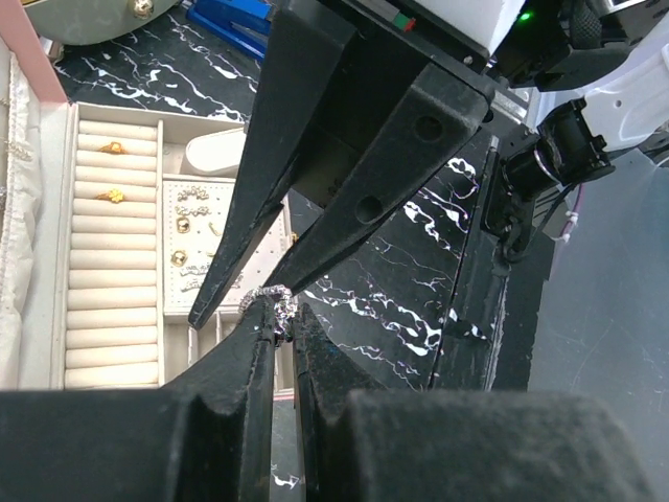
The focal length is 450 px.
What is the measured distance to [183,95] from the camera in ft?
1.50

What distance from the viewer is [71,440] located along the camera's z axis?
30 mm

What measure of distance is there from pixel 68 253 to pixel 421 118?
0.27 m

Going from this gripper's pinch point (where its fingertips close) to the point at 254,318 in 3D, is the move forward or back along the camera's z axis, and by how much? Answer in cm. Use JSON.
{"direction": "back", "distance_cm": 3.0}

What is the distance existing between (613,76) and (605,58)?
278 mm

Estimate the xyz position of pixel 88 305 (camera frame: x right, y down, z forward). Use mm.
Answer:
(-169, 38, 295)

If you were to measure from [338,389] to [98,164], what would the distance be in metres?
0.32

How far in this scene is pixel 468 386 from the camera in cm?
49.7

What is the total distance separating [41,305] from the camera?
27.5cm

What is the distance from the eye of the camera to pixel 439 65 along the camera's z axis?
0.13 meters

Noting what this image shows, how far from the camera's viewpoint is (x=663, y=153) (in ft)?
2.71

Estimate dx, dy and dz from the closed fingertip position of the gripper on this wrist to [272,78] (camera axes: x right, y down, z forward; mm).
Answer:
(-2, -70, -15)

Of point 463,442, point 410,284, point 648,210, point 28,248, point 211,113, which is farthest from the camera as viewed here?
point 648,210

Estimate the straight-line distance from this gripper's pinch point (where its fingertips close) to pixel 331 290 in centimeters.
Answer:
31.4

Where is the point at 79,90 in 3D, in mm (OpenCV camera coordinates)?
(-243, -154, 409)

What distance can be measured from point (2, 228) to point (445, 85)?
0.26 metres

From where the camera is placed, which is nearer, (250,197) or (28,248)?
(250,197)

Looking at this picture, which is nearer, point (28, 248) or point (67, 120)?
point (28, 248)

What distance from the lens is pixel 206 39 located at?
0.49 m

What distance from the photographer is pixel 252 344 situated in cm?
9.9

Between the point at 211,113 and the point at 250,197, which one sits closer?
the point at 250,197

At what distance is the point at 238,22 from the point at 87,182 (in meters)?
0.27

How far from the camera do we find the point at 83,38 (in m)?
0.39

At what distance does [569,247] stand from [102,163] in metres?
0.59

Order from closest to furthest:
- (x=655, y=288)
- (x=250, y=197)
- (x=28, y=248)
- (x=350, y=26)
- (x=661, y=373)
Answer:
(x=350, y=26) → (x=250, y=197) → (x=28, y=248) → (x=661, y=373) → (x=655, y=288)

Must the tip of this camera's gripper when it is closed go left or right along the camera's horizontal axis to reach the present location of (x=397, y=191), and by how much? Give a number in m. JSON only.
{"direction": "right", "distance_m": 0.036}

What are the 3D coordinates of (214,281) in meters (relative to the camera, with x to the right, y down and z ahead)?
(-0.044, 0.011, 0.163)
